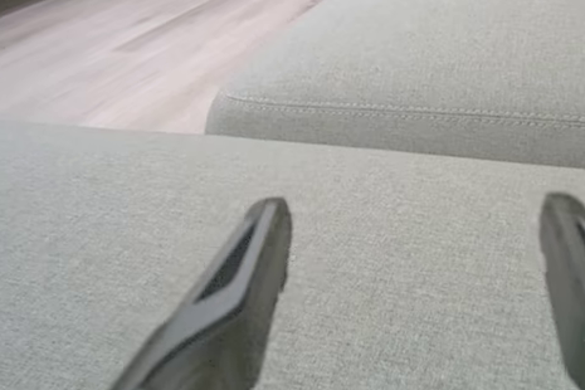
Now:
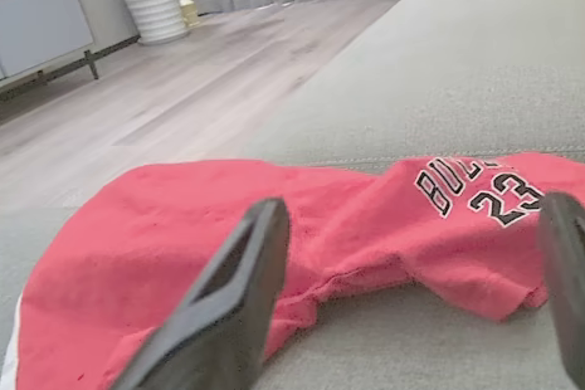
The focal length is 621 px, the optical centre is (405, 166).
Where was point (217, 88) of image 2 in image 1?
[225, 2]
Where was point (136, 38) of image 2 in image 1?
out of view
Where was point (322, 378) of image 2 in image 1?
out of view
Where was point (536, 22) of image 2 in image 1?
out of view
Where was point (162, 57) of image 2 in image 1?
out of view
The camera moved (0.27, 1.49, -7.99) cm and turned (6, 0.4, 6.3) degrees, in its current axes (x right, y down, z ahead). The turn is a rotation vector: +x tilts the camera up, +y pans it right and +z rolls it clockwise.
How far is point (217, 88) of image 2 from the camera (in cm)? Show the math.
In image 1: (225, 2)
Lens distortion: small
Corrected for the turn = (225, 2) rotated by (-6, -0.4, -6.3) degrees = (211, 90)
Shift in x = 211 - 217 = -6 px, too small to triangulate
Depth ≈ 235.1 cm
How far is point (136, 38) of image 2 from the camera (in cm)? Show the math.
In image 1: out of view, so can't triangulate
Depth ≈ 361.7 cm
